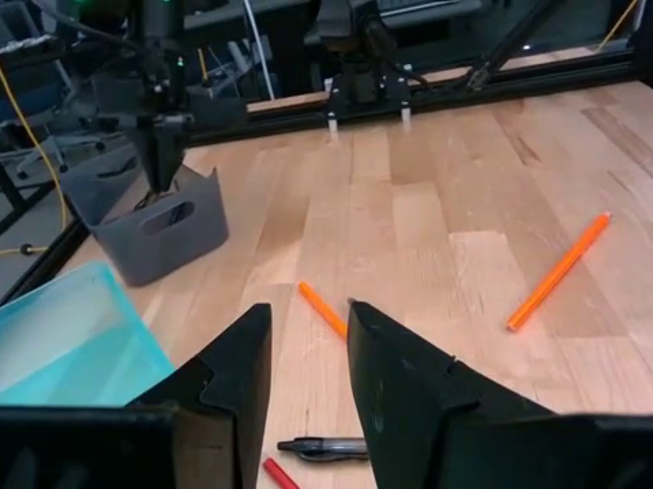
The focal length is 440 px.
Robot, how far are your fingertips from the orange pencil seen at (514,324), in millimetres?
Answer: 259 mm
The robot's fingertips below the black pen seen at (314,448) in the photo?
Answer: no
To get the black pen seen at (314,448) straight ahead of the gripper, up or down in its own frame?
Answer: down
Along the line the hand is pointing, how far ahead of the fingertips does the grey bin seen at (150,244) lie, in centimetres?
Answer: 31.1 cm
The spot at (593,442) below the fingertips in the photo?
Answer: yes
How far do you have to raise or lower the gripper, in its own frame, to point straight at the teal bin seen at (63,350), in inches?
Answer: down 6.7 in
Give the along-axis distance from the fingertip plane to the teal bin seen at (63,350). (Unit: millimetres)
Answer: 248 mm
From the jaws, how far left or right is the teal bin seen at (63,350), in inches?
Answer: left 7.9 in
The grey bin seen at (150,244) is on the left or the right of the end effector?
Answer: left
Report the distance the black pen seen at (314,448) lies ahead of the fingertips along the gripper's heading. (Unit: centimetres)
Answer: 11.4 cm
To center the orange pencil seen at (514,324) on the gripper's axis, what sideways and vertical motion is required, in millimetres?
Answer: right 160 mm, down 100 mm
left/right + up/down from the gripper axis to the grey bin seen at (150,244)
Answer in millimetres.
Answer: left 129 mm, down 88 mm
